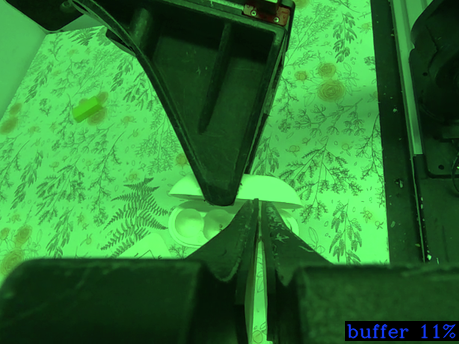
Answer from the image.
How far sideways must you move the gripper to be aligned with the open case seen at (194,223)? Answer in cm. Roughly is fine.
left by 3 cm
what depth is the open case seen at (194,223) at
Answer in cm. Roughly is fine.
approximately 17 cm
